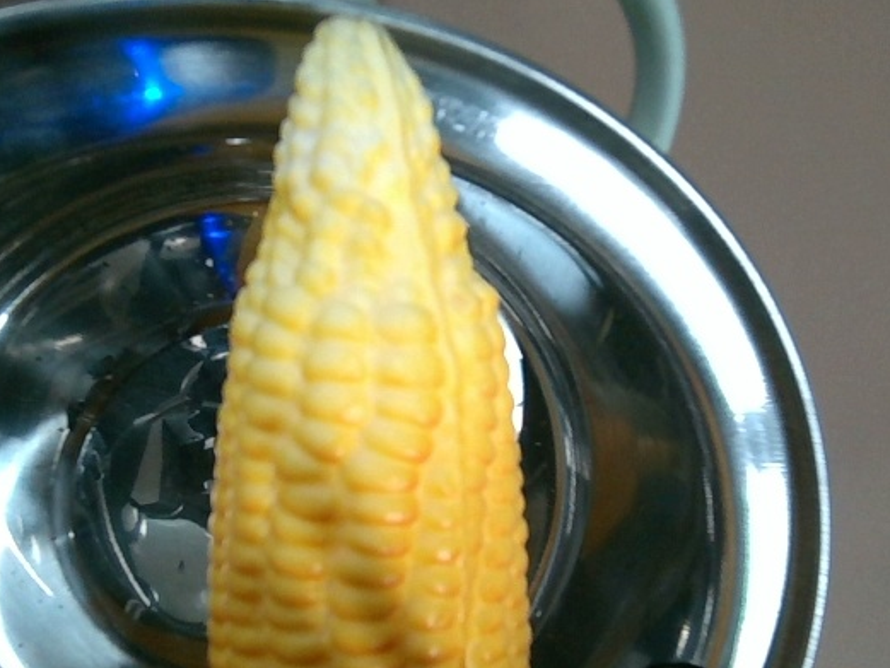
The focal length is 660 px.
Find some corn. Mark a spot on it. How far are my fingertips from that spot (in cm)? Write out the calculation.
Where the fingertips would meet: pixel (392, 639), depth ≈ 16.4 cm
Corn: pixel (369, 631), depth ≈ 8.5 cm
Ahead = object depth - fingertip depth = 8.5 - 16.4 = -7.9 cm
Right of the fingertips ≈ 0.2 cm
Down from the fingertips ≈ -3.0 cm
Distance = sqrt(ahead^2 + right^2 + down^2) = sqrt((-7.9)^2 + 0.2^2 + (-3.0)^2) = 8.5 cm
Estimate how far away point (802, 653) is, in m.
0.16
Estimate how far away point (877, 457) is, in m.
0.33
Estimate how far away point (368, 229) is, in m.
0.09
